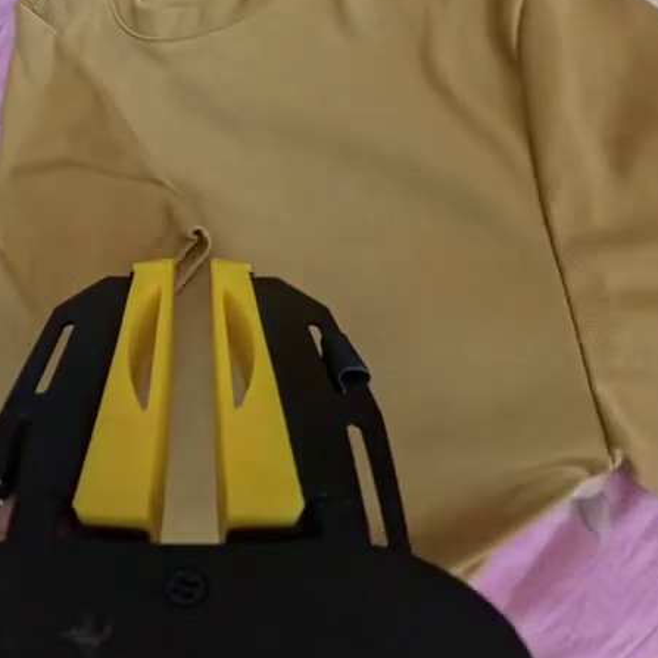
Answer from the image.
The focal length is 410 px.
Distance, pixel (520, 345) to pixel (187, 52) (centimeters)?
My estimate is 26.2 cm.
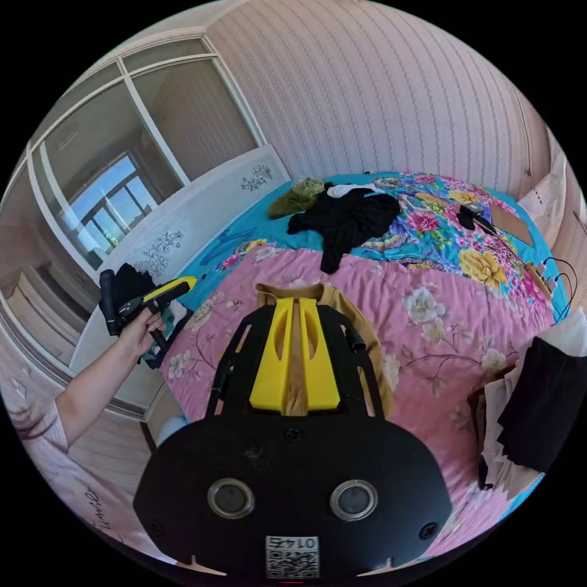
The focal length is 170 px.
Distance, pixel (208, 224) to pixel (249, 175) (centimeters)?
My estimate is 69.8 cm.
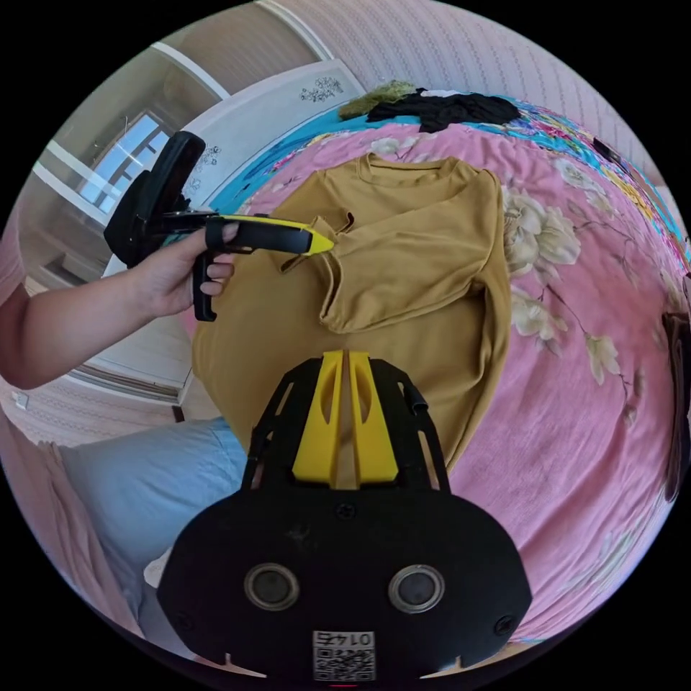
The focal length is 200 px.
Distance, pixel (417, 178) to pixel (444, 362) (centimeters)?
My estimate is 35.4 cm.
